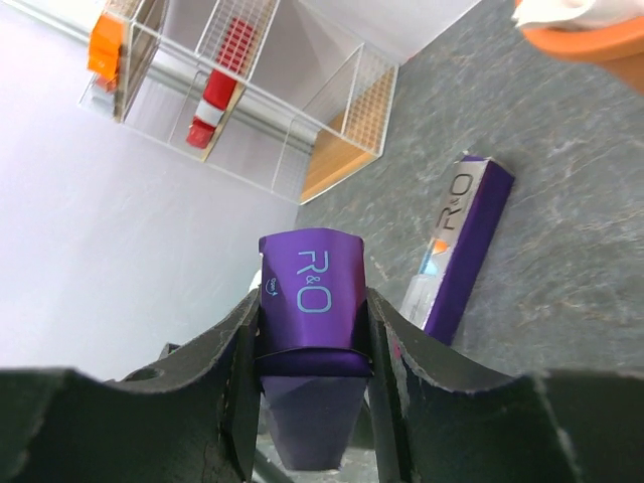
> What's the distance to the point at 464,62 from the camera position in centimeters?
About 54.1 centimeters.
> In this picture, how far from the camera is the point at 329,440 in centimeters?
About 13.5 centimeters.
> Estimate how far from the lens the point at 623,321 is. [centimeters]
About 27.1 centimeters.
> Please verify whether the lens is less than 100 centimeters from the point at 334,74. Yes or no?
Yes.
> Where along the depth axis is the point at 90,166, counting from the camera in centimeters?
About 80.3 centimeters.
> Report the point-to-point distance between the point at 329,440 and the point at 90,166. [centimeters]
About 85.1 centimeters.
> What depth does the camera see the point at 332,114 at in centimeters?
About 88.9 centimeters.
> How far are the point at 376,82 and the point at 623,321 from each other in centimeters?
About 60.4 centimeters.
